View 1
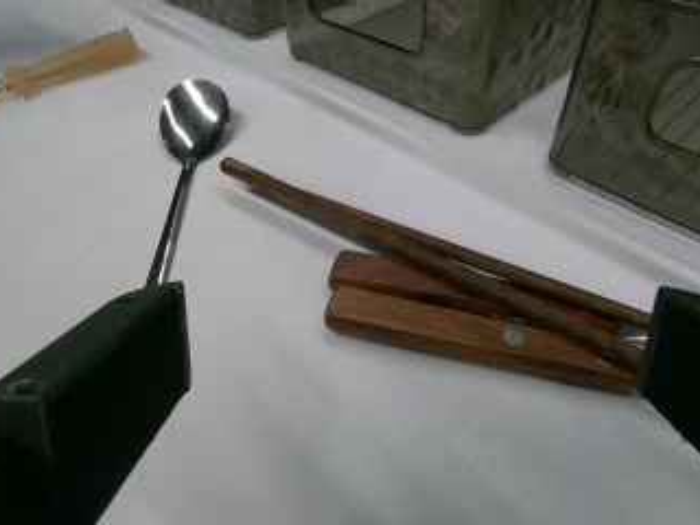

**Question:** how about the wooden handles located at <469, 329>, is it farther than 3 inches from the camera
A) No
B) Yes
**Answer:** B

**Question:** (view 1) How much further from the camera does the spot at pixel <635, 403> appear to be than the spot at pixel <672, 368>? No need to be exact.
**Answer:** 2 inches

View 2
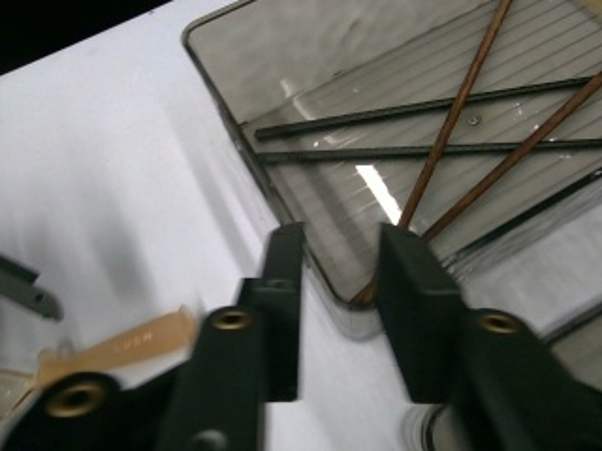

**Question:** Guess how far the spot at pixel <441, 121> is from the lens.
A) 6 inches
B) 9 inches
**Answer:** B

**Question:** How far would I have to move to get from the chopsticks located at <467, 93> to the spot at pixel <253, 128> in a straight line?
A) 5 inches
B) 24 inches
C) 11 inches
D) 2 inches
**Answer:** A

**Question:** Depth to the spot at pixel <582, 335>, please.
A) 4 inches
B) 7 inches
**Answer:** B

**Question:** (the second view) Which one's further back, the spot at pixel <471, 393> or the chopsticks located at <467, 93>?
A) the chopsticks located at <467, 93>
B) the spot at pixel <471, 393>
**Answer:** A

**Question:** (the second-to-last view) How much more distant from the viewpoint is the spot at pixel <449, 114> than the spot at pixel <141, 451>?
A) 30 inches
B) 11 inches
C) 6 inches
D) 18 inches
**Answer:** C

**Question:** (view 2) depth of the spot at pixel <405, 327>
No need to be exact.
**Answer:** 3 inches

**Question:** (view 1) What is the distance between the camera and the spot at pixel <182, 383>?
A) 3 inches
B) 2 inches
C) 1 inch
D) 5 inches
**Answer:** A

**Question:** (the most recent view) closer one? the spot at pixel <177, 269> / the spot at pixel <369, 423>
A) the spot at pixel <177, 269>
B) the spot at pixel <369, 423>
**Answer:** B

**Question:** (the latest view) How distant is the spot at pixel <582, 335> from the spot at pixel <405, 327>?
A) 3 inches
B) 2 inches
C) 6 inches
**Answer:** C

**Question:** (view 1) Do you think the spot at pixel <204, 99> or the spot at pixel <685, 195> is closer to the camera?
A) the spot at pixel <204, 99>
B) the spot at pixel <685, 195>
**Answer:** B

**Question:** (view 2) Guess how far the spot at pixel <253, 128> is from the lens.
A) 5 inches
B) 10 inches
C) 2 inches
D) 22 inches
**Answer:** B

